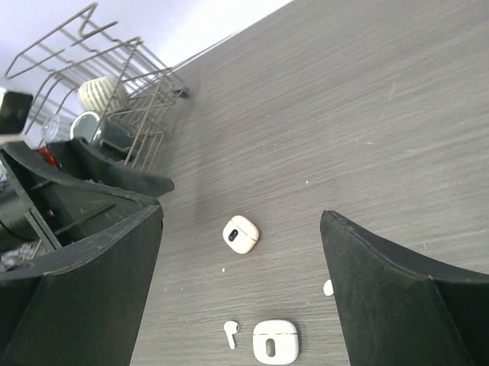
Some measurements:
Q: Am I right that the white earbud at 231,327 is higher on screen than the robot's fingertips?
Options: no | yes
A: no
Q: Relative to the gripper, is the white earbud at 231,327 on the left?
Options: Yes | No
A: Yes
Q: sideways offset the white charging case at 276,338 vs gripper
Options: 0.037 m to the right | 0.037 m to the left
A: 0.037 m to the right
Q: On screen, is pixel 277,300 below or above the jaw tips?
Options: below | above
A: below
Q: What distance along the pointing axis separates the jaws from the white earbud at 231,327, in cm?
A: 1.9 cm
